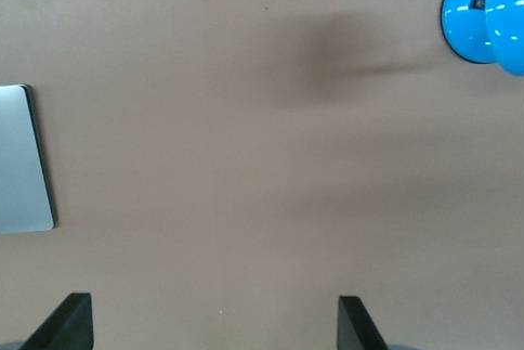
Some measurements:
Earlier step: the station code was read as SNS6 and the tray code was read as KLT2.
- Does the blue lamp at pixel x=520, y=0 appear on the left or right relative to the tool tip?
= right
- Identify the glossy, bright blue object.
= It is a rounded, shiny object that may be a small lamp, but it is partly cut off.
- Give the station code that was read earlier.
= SNS6
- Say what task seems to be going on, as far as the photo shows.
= Unclear; open gripper above a surface
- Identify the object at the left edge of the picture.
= It is a flat, silver-grey slab with rounded corners, possibly a closed laptop or tablet.
